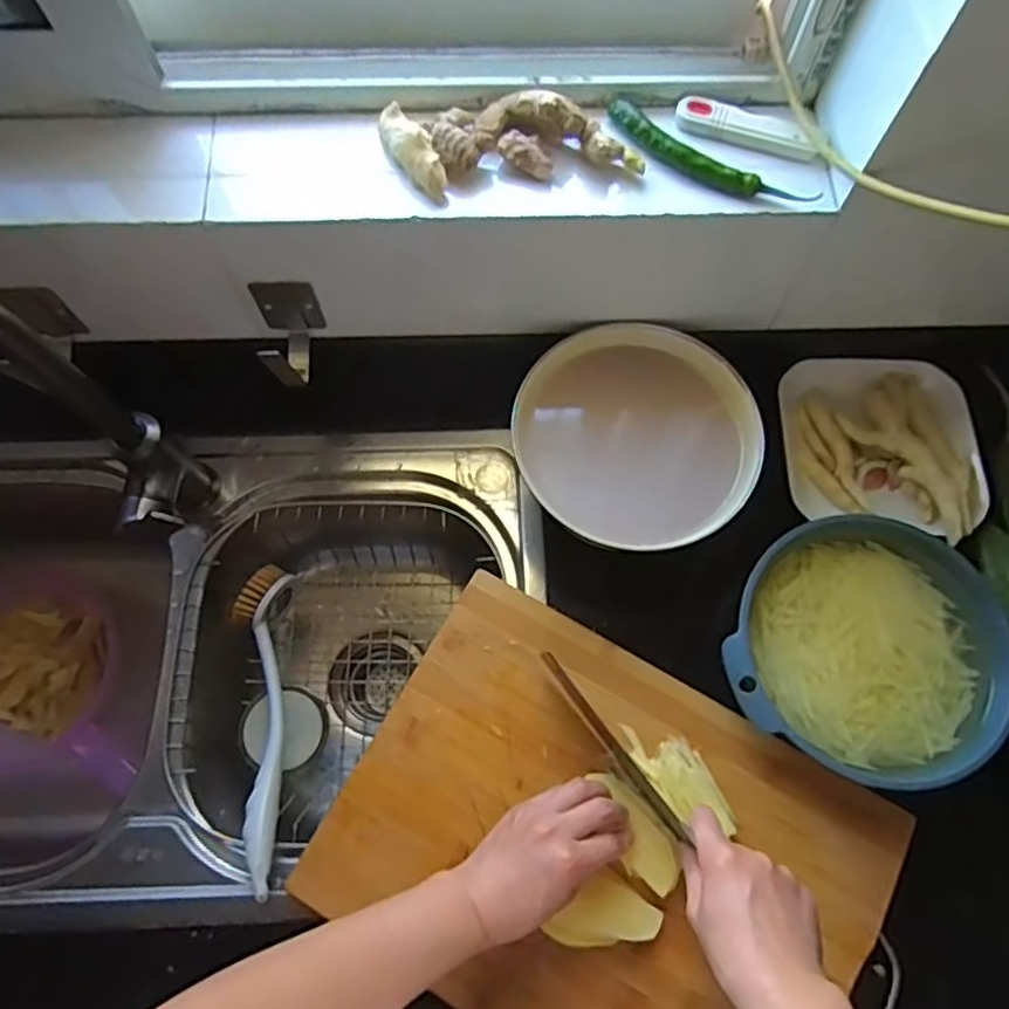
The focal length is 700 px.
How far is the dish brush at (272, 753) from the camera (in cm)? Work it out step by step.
Opposite edges: (276, 577), (255, 898)
Actual size across the view ≈ 28.3 cm
Size in pixels = √((276 − 255)² + (898 − 577)²) = 322 px
Depth = focal length × actual size ÷ size in pixels = 700 × 28.3 ÷ 322 = 61.5 cm
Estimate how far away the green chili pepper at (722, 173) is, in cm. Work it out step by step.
Opposite edges: (607, 105), (808, 202)
Actual size across the view ≈ 15.6 cm
Size in pixels = √((808 − 607)² + (202 − 105)²) = 223 px
Depth = focal length × actual size ÷ size in pixels = 700 × 15.6 ÷ 223 = 49.0 cm
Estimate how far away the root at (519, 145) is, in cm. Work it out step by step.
Opposite edges: (392, 162), (622, 142)
Actual size across the view ≈ 16.0 cm
Size in pixels = √((622 − 392)² + (162 − 142)²) = 231 px
Depth = focal length × actual size ÷ size in pixels = 700 × 16.0 ÷ 231 = 48.5 cm
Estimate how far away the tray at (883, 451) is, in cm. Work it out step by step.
Opposite edges: (784, 449), (979, 450)
Actual size across the view ≈ 18.0 cm
Size in pixels = √((979 − 784)² + (450 − 449)²) = 195 px
Depth = focal length × actual size ÷ size in pixels = 700 × 18.0 ÷ 195 = 64.6 cm
